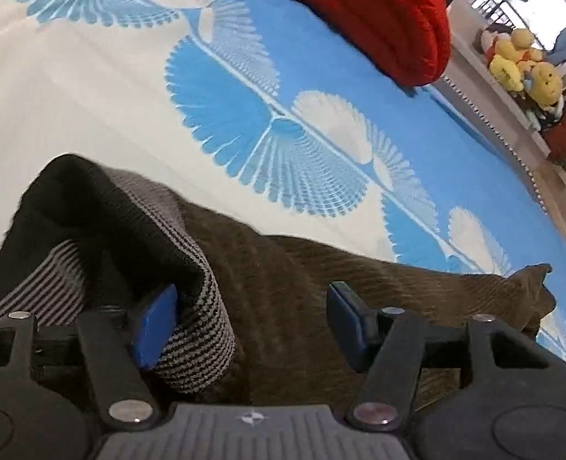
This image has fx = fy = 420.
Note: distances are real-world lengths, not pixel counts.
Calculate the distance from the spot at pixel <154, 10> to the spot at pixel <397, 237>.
15.1in
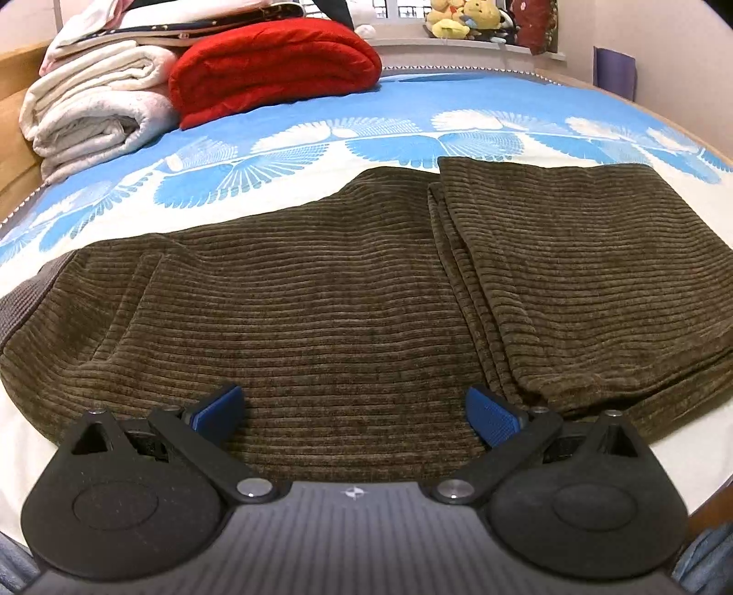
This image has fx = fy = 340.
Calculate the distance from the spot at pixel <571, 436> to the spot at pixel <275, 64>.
36.4in
